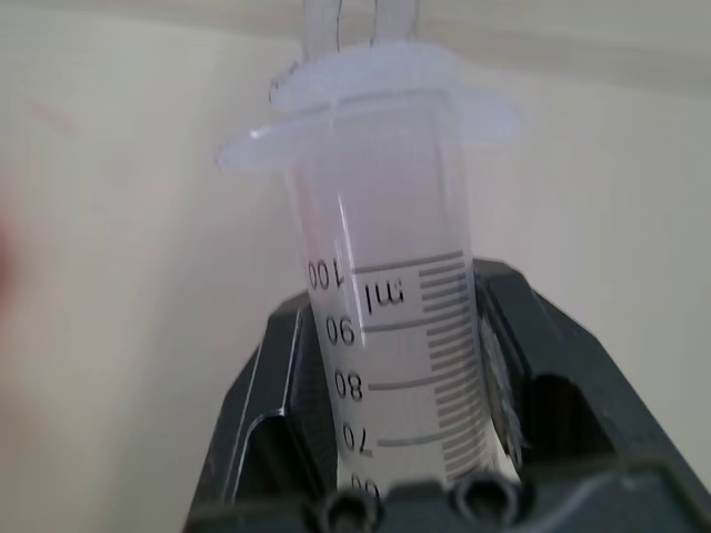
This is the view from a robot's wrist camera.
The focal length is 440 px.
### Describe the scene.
A clear plastic syringe with black markings is held between dark gripper fingers. Its flanged end points toward the top of the photo, and the printed numbers appear upside down. The background is a pale, blurry surface.

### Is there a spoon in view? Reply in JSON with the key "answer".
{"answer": "no"}

### From the camera, how far is pixel (287,318)? Answer in a sentence.
The distance between the lens and pixel (287,318) is 7.6 centimetres.

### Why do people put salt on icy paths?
Salt lowers the freezing point of water, which helps the ice melt.

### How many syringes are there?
Just one

### Guess how far pixel (409,364) is from the lens. Answer in a sentence.
In camera coordinates, pixel (409,364) has a depth of 7.3 centimetres.

### I'd like the distance from the camera to pixel (421,379). Answer in a sentence.
The camera's distance to pixel (421,379) comes out to 7.4 centimetres.

### Estimate depth: the syringe at (389,332). Answer in a sentence.
Measured from the camera, the syringe at (389,332) is 7.2 centimetres away.

